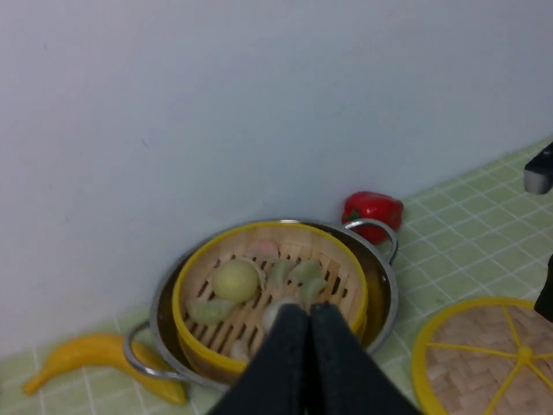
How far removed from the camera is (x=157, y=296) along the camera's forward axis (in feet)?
1.87

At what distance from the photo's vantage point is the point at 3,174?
500 millimetres

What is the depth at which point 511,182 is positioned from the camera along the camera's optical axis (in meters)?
0.86

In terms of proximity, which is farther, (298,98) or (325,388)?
(298,98)

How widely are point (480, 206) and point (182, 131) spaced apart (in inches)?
19.63

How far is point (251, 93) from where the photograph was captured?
23.11 inches

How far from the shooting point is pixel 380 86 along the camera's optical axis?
0.67 metres

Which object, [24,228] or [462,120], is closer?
[24,228]

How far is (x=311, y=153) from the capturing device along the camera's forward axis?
680 millimetres

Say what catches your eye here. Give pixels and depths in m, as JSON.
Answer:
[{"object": "pot", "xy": [385, 288], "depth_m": 0.588}]

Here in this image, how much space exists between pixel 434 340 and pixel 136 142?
0.39 m

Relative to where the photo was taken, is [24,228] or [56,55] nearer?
[56,55]

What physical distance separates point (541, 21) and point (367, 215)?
15.21 inches

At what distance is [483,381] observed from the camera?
0.52m

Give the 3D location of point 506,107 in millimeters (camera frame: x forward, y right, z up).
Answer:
(821, 367, 160)

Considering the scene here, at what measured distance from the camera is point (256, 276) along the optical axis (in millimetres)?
591

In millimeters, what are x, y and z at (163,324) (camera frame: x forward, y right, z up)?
(554, -119, -124)

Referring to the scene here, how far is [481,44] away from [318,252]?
376mm
